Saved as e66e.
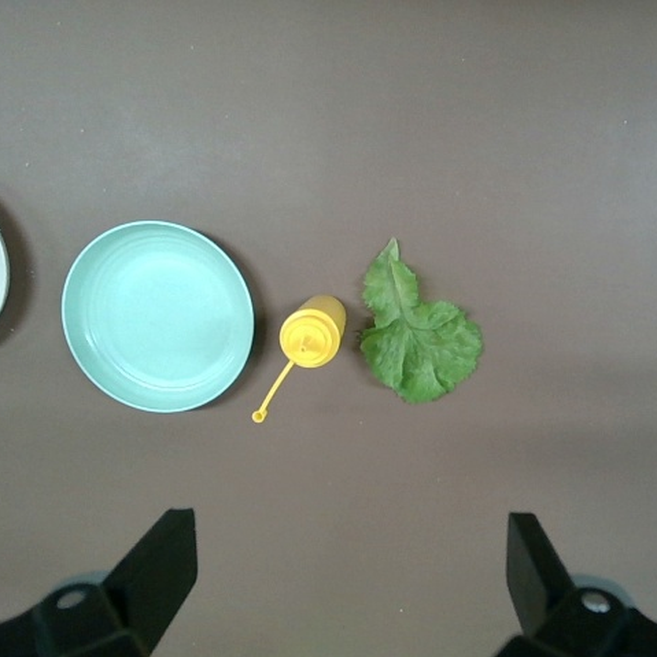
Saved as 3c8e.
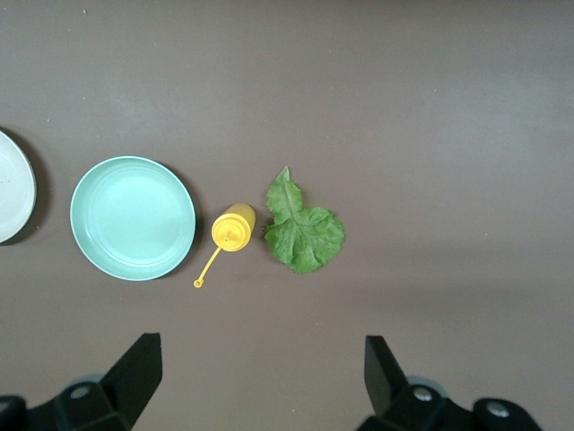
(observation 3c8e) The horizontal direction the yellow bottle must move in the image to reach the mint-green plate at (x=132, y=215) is left.
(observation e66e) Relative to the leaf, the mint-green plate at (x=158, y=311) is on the left in the image.
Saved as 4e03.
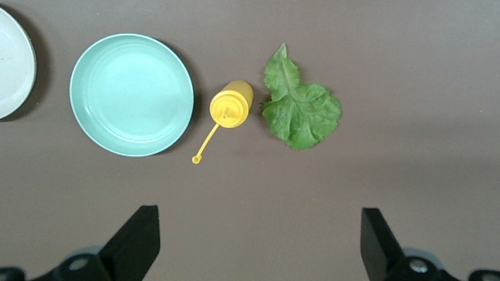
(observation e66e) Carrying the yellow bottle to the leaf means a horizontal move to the right in the frame.
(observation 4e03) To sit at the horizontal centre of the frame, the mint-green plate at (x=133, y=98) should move right.
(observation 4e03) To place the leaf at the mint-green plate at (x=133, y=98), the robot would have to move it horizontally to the left in the image.
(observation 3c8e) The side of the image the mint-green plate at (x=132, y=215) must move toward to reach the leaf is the right.
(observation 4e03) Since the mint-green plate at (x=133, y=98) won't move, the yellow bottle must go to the left in the image to meet it.
